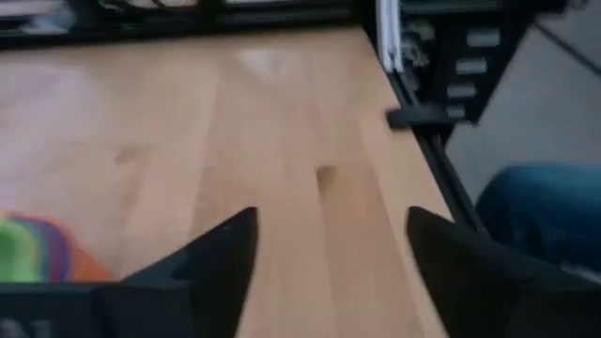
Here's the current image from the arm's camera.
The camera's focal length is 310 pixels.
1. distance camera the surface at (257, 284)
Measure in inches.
approx. 7.3 inches
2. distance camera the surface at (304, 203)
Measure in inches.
approx. 8.9 inches
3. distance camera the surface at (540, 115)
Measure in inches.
approx. 59.9 inches
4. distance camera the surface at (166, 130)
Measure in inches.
approx. 11.3 inches
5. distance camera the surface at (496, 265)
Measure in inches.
approx. 2.5 inches
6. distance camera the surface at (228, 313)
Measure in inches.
approx. 3.2 inches
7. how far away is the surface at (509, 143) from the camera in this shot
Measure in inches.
approx. 54.9 inches
